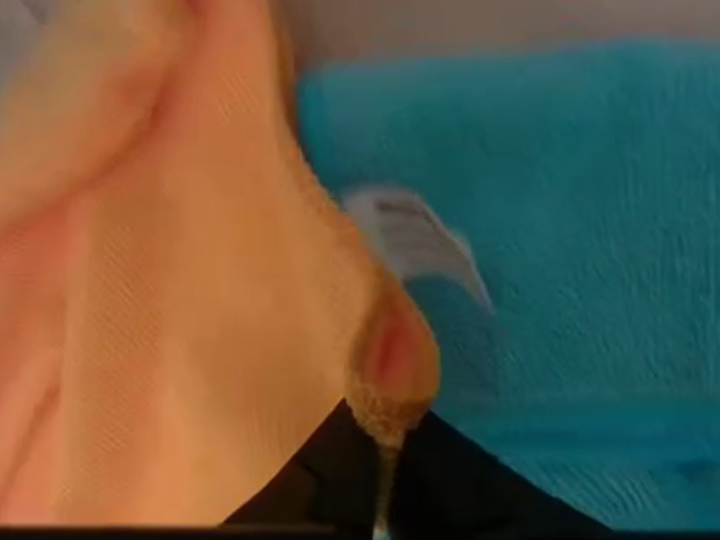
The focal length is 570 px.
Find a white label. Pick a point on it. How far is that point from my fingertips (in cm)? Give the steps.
Where the fingertips would meet: at (387, 423), depth: about 11.0 cm
White label: at (410, 239), depth: about 12.5 cm
Forward = object depth - fingertip depth = 12.5 - 11.0 = 1.5 cm
Right of the fingertips: about 0.6 cm
Down from the fingertips: about -3.8 cm
Straight-line distance = sqrt(forward^2 + right^2 + down^2) = sqrt(1.5^2 + 0.6^2 + (-3.8)^2) = 4.1 cm
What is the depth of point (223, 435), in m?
0.152
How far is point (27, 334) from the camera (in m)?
0.198
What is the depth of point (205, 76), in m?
0.146
